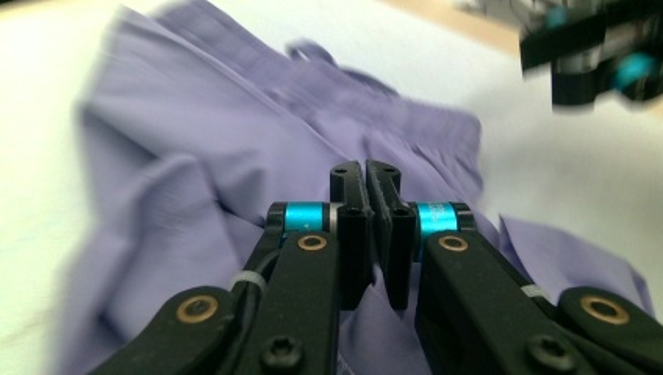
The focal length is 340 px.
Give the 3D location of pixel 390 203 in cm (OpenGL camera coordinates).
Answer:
(1.5, -0.4, -8.9)

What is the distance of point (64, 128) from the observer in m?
0.20

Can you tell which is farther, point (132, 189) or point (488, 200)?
point (488, 200)

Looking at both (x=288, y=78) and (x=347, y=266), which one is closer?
(x=347, y=266)

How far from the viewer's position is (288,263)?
68mm

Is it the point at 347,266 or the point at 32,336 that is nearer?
the point at 347,266

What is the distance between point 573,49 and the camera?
0.17 metres

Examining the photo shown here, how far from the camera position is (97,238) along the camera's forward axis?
141 millimetres

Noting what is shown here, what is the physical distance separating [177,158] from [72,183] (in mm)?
58

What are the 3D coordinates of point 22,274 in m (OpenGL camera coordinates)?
(-0.129, -0.036, -0.141)

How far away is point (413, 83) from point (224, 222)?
0.19 meters

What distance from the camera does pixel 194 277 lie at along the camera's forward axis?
136 millimetres

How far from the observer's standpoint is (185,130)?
182mm

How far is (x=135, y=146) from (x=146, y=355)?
167 mm

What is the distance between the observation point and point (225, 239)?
0.15 metres

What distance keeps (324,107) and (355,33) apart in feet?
0.41

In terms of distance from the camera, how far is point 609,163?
0.761 ft

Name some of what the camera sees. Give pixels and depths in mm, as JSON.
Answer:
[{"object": "purple fabric", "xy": [194, 157], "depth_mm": 171}]
